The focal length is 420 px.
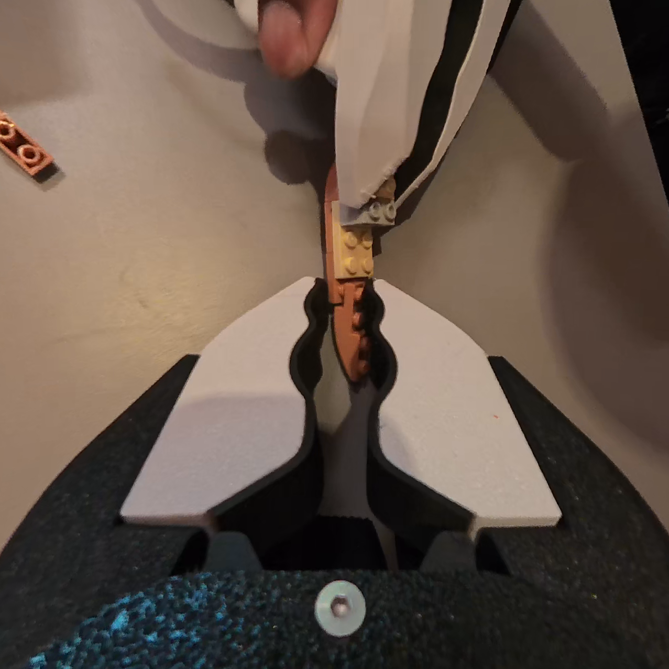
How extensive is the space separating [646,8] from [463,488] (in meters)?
0.258

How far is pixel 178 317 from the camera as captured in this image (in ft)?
0.442

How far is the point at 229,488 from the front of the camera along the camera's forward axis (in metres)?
0.067

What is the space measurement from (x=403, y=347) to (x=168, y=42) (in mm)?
135

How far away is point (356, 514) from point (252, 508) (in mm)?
84

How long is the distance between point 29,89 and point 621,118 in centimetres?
24.1

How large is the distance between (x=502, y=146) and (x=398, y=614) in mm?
180

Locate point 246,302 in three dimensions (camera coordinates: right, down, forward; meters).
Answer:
(-0.029, -0.011, 0.141)

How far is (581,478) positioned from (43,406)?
13.4 centimetres

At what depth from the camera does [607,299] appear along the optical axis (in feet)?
0.586

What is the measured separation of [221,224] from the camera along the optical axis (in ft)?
0.464

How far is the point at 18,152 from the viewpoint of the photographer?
12.8 centimetres

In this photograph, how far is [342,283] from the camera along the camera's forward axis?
137 millimetres

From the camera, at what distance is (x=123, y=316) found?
0.131 metres

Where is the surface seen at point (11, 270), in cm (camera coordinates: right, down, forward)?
(-9.3, -1.9, 12.5)

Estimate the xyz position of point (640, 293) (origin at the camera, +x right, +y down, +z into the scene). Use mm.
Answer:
(137, -19, 183)

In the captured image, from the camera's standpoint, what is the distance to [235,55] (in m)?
0.149

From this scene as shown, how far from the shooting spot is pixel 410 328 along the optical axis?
10.2 centimetres
